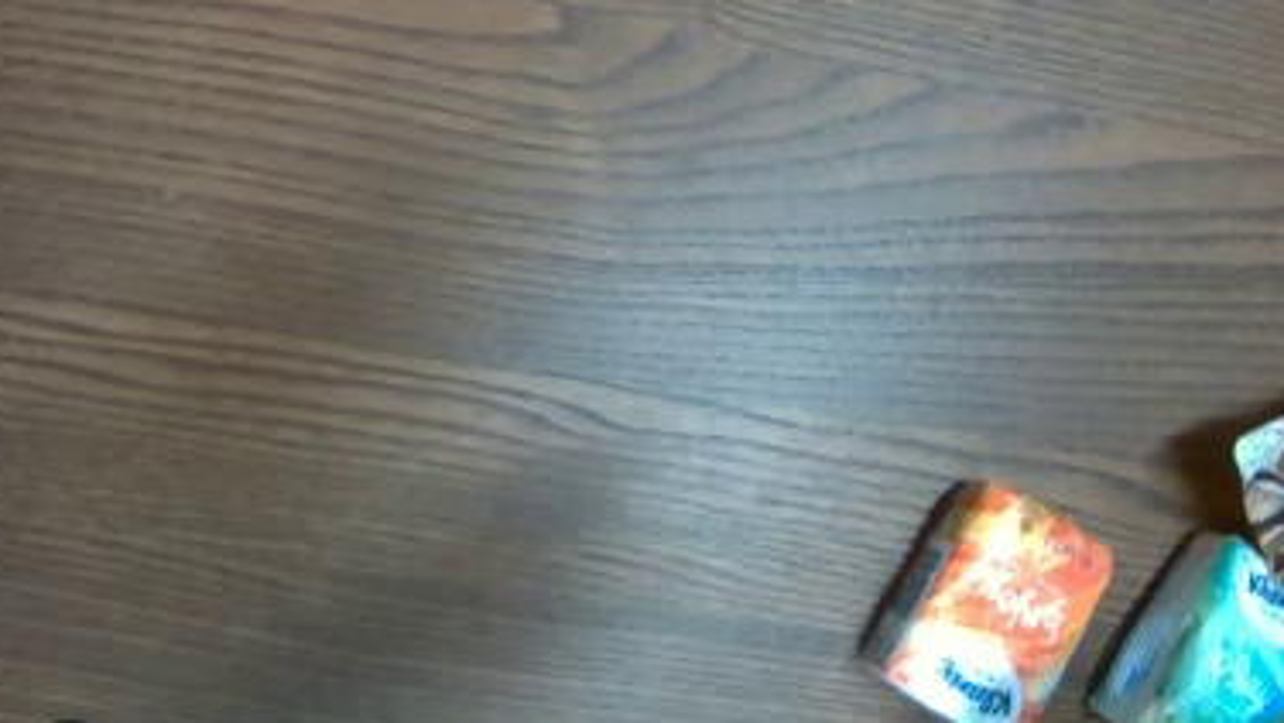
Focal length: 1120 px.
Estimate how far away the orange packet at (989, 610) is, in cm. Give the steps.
Real size ≈ 7.3 cm
Edge pixels: (934, 710), (1045, 510)
Size in the image = √((1045 - 934)² + (710 - 510)²) = 229 px
Depth = focal length · real size / size in the image = 1120 · 7.3 / 229 = 35.7 cm
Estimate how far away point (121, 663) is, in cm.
35.0
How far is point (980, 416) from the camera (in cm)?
38.8
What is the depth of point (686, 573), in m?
0.374
